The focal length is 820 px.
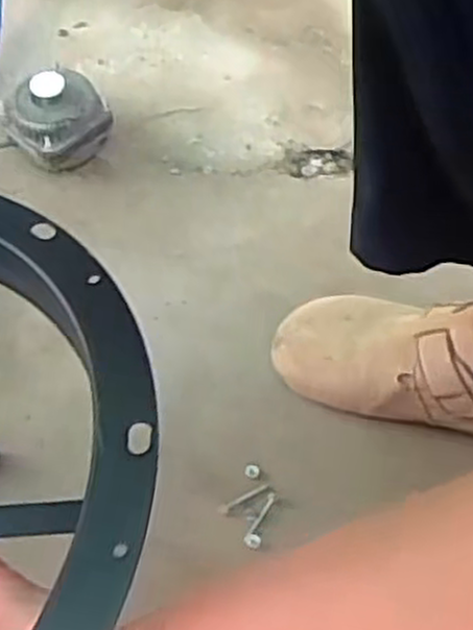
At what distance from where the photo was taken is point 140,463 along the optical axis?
8.66 inches

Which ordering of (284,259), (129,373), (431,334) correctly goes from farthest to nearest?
(284,259) → (431,334) → (129,373)

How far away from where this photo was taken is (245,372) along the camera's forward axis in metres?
0.650

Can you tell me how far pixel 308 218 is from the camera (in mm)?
718

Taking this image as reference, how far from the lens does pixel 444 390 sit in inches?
22.64

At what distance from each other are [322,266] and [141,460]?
19.49 inches

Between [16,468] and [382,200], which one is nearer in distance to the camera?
[382,200]

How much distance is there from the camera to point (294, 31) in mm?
837

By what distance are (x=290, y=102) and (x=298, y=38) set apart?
0.091 meters

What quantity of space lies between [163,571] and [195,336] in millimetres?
187

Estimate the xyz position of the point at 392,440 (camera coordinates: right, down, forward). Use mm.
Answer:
(114, 91, 611)

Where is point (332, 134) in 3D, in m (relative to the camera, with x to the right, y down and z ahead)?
(0.093, -0.175, 0.781)

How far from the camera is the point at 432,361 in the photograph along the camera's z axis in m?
0.571

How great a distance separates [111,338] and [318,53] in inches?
25.66

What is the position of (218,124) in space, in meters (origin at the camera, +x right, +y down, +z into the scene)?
(-0.017, -0.186, 0.785)

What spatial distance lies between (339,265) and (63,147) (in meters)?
0.265

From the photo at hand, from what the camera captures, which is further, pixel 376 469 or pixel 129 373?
pixel 376 469

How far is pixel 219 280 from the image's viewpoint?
2.273 feet

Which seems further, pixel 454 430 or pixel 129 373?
pixel 454 430

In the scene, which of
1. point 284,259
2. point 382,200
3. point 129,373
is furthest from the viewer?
point 284,259

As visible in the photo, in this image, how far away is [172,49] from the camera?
0.830 m

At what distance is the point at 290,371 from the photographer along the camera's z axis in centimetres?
61.3

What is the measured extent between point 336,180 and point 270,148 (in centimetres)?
7.4
